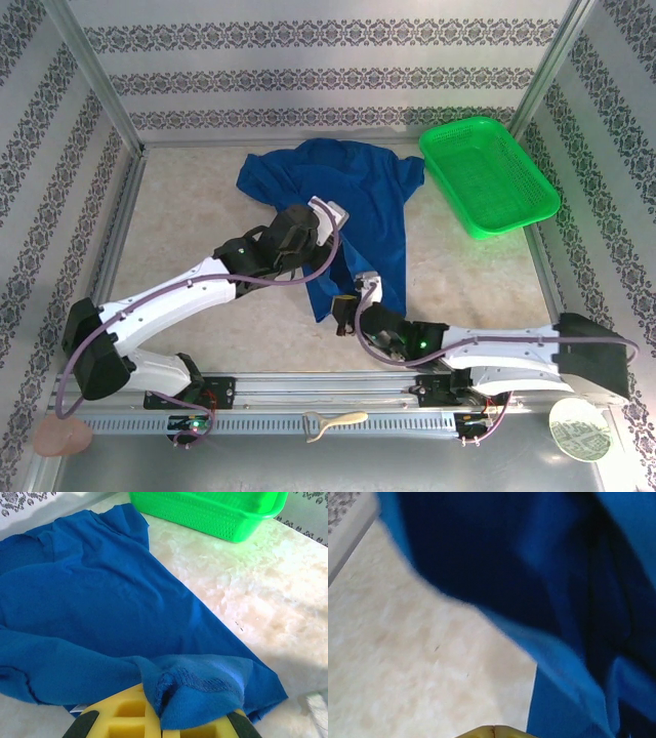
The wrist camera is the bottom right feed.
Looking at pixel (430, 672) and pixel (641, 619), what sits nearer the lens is pixel (641, 619).
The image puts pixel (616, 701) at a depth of 16.6 centimetres.
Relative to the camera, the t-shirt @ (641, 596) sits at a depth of 20.3 centimetres.
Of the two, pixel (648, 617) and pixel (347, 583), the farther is pixel (347, 583).
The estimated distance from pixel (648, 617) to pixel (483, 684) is 13.8 centimetres.
